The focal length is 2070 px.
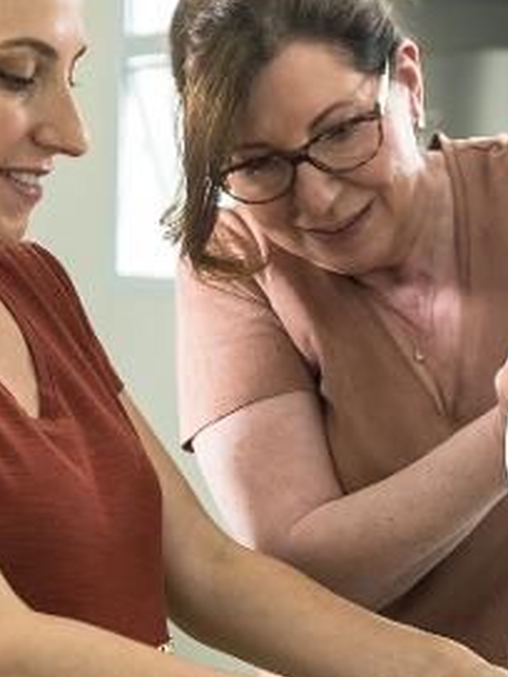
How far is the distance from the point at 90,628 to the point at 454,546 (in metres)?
0.58

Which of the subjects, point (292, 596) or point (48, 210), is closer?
point (292, 596)

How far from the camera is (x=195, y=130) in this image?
176 centimetres

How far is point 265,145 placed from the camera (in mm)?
1760

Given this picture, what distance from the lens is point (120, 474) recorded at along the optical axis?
155 cm

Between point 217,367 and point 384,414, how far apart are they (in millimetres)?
156

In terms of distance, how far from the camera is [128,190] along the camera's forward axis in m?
6.09

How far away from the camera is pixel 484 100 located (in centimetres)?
486

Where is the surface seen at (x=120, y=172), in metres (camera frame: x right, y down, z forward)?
(-0.39, -0.49, 6.09)

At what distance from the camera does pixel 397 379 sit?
6.09 ft

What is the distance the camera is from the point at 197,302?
191 centimetres

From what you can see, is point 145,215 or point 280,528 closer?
point 280,528

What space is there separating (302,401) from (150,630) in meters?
0.37

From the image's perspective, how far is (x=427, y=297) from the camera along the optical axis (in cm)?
188

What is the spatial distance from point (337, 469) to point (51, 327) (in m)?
0.34

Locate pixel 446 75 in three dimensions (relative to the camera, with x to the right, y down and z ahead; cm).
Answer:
(46, -62, 495)

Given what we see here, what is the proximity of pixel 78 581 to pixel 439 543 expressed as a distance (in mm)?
400

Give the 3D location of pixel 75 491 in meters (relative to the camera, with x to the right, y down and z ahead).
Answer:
(-0.13, 0.11, 1.48)

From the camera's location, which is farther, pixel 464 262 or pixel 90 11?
pixel 90 11

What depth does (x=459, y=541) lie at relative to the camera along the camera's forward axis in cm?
180

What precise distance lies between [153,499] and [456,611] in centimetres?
39
